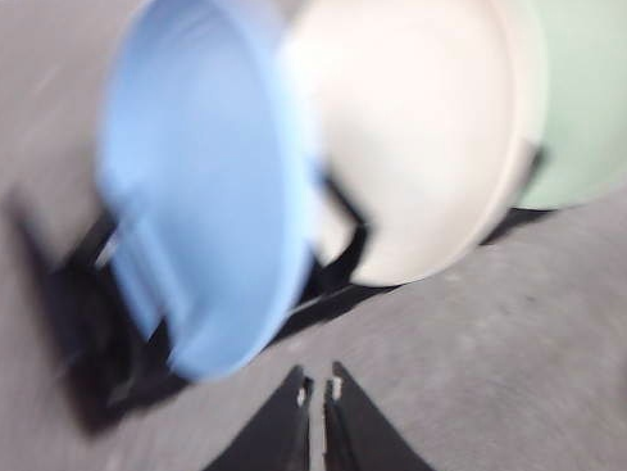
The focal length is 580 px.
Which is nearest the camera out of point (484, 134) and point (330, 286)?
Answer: Point (484, 134)
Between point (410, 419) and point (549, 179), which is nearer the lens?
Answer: Point (410, 419)
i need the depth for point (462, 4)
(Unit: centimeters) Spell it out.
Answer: Thirty-three centimetres
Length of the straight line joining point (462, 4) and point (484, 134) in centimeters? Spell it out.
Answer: Seven centimetres
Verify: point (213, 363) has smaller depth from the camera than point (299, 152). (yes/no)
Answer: No
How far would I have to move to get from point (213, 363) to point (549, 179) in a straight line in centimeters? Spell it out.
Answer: Twenty-eight centimetres
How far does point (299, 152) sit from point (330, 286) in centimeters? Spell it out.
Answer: Fifteen centimetres
